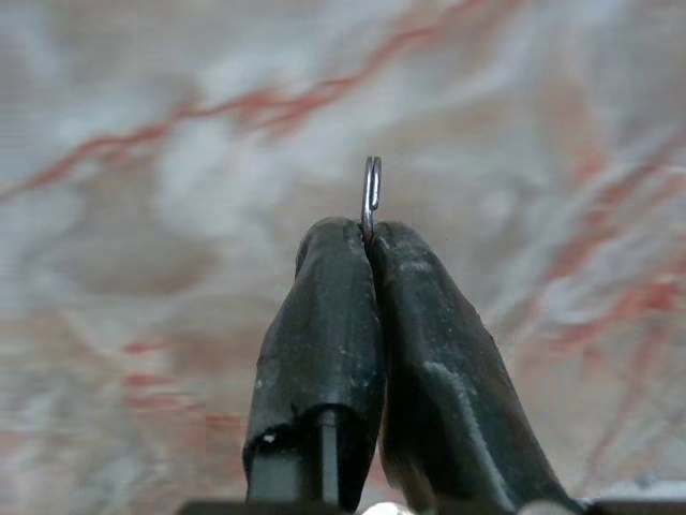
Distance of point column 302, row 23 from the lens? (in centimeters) 16.3
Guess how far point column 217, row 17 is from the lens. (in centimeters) 15.5
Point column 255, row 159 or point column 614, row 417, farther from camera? point column 614, row 417
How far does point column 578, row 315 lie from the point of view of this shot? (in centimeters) 30.8
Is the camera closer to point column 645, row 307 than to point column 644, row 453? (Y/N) Y
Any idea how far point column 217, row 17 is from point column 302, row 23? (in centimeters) 3.2
